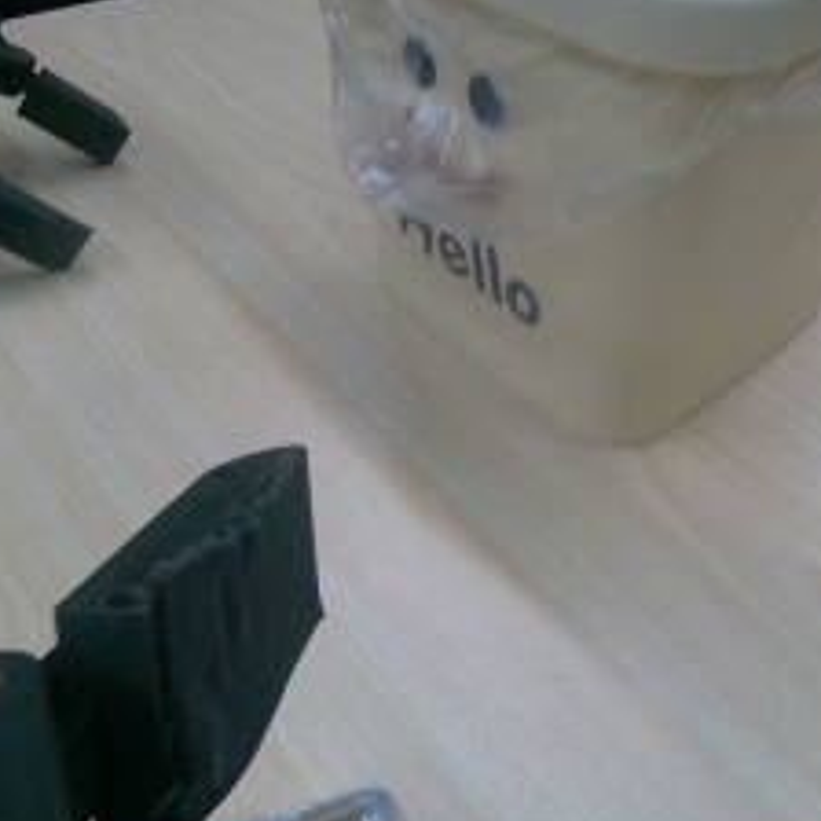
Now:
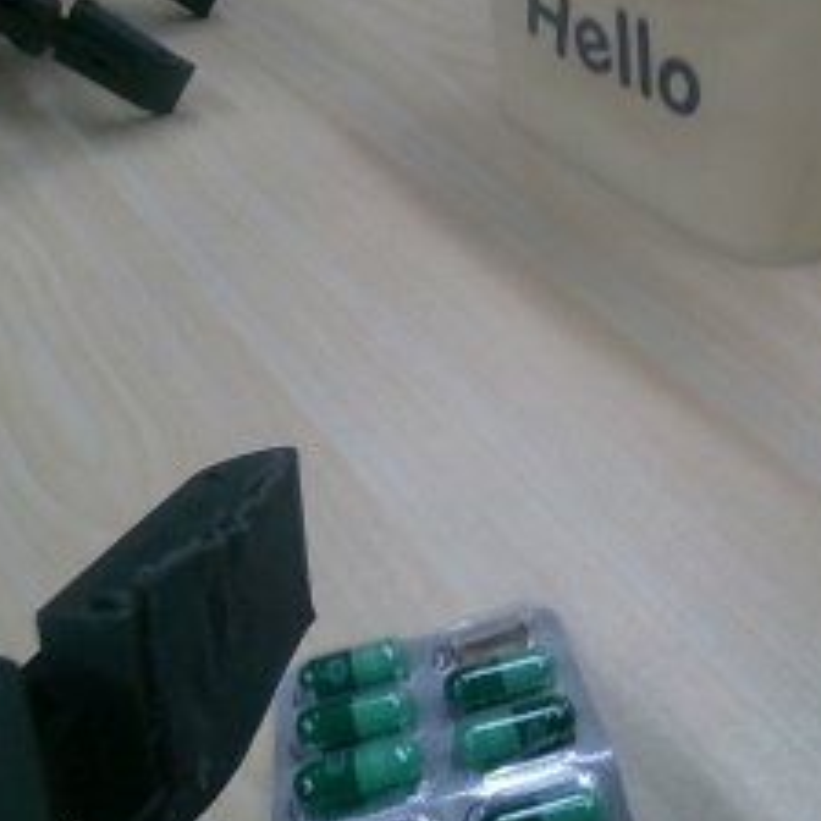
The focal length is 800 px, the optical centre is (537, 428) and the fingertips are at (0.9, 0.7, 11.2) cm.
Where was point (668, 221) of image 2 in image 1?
[523, 402]
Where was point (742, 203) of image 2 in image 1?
[580, 399]
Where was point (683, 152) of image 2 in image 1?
[530, 352]
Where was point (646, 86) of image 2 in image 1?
[497, 295]
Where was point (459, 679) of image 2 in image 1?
out of view
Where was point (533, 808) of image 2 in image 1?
out of view
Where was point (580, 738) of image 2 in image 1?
out of view
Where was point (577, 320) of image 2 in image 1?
[433, 501]
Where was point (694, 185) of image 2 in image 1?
[541, 378]
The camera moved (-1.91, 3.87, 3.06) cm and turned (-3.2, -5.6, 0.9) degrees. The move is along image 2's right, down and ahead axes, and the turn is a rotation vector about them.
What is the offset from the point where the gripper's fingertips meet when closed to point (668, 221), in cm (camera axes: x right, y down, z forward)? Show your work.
Same point in image 1: (523, 402)
Lens distortion: small
With the camera's turn undone = (523, 402) rotated by (3.2, 5.6, -0.9) degrees = (601, 357)
Disparity in y = 357 − 221 = 136 px
Pixels from centre = 357 − 428 = -71 px
Depth = (focal length × move down − pixels from centre × move ahead) ÷ disparity = (800 × 3.87 − (-71) × 3.06) ÷ 136 = (3096 − (-217.26)) ÷ 136 = 3313.26 ÷ 136 = 24.4 cm
Right of the camera = (x − centre x) × depth ÷ focal length = (668 − 537) × 24.4 ÷ 800 = 4.0 cm
Down from the camera = (y − centre y) × depth ÷ focal length = (221 − 428) × 24.4 ÷ 800 = -6.3 cm
From the fingertips = (right, down, depth) − fingertips = (4.0, -6.3, 24.4) − (0.9, 0.7, 11.2) = (3.1, -7.0, 13.2) cm
Between the fingers? no
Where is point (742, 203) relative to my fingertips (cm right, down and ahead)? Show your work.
Same point in image 1: (580, 399)
Lens distortion: small
With the camera's turn undone = (580, 399) rotated by (3.2, 5.6, -0.9) degrees = (659, 352)
Disparity in y = 352 − 203 = 149 px
Pixels from centre = 352 − 428 = -76 px
Depth = (focal length × move down − pixels from centre × move ahead) ÷ disparity = (800 × 3.87 − (-76) × 3.06) ÷ 149 = (3096 − (-232.56)) ÷ 149 = 3328.56 ÷ 149 = 22.3 cm
Right of the camera = (x − centre x) × depth ÷ focal length = (742 − 537) × 22.3 ÷ 800 = 5.7 cm
Down from the camera = (y − centre y) × depth ÷ focal length = (203 − 428) × 22.3 ÷ 800 = -6.3 cm
From the fingertips = (right, down, depth) − fingertips = (5.7, -6.3, 22.3) − (0.9, 0.7, 11.2) = (4.8, -7.0, 11.1) cm
Between the fingers? no
